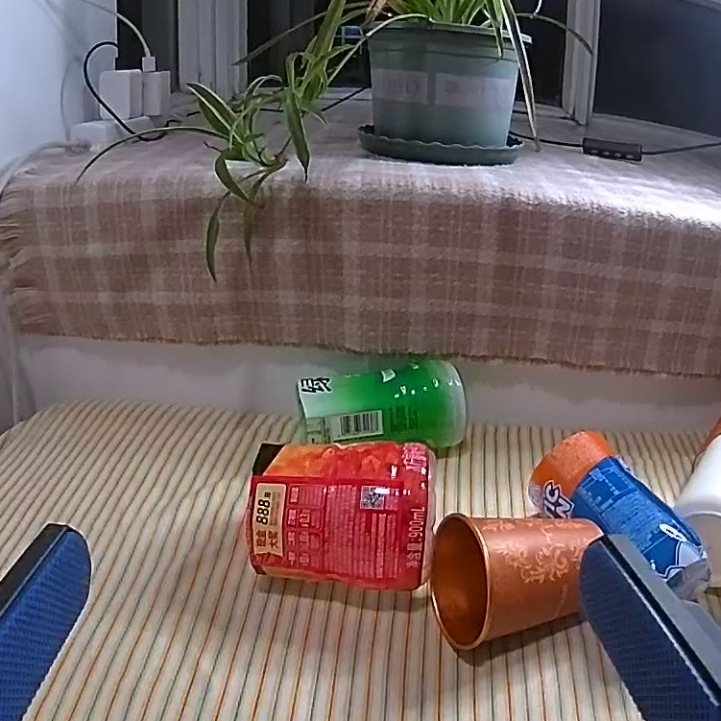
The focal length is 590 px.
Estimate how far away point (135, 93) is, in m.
0.588
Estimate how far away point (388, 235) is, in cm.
42.1
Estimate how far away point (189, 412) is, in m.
0.507
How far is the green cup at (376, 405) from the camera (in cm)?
43.8
